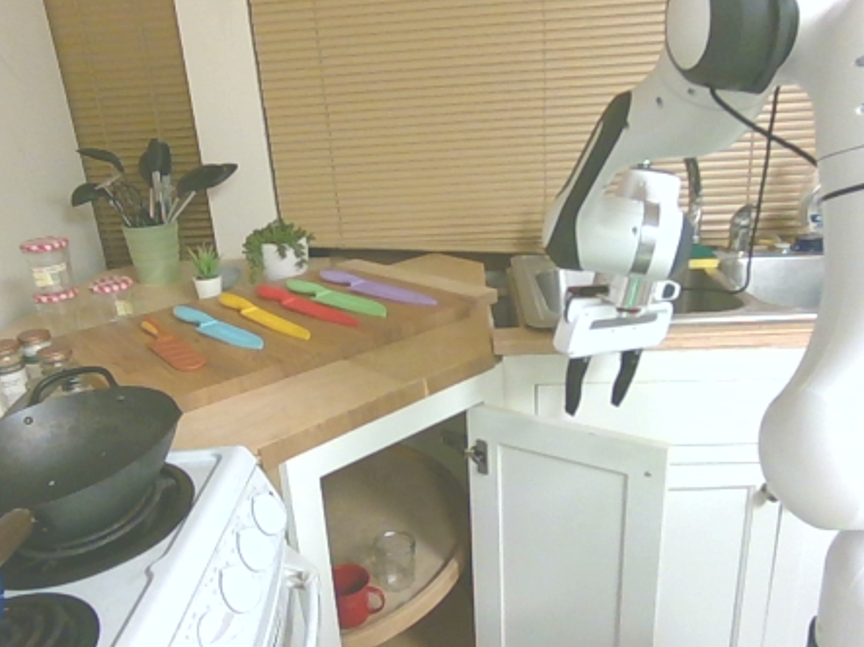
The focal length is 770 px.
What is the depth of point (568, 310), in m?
1.031
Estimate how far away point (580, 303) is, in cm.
103.0
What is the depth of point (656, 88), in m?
0.742
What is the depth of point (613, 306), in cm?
105.1
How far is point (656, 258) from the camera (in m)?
0.918
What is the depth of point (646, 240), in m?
0.913
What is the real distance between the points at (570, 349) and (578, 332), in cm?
2.6
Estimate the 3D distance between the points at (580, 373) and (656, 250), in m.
0.230
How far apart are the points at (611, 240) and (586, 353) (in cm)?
20.2
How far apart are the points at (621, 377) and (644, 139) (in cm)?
45.3
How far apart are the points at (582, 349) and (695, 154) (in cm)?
34.6
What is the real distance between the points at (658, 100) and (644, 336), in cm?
43.6
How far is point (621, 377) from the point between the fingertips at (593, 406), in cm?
6.0
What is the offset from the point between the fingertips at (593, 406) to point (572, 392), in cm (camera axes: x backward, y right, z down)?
3.9, -4.0, -2.2
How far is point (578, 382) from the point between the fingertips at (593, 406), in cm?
7.6
